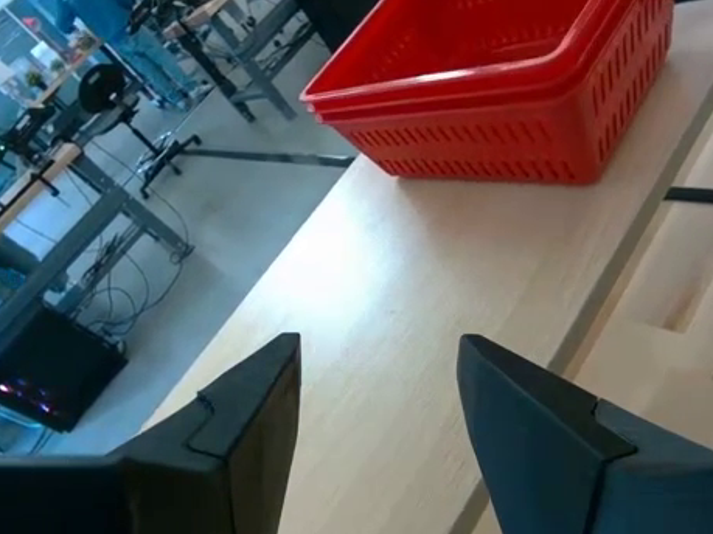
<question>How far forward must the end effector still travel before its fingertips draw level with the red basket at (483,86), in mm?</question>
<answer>114 millimetres</answer>
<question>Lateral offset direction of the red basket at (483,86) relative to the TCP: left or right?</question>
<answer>right</answer>
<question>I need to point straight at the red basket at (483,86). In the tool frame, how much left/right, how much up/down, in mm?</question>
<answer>right: 45 millimetres, then up: 56 millimetres</answer>
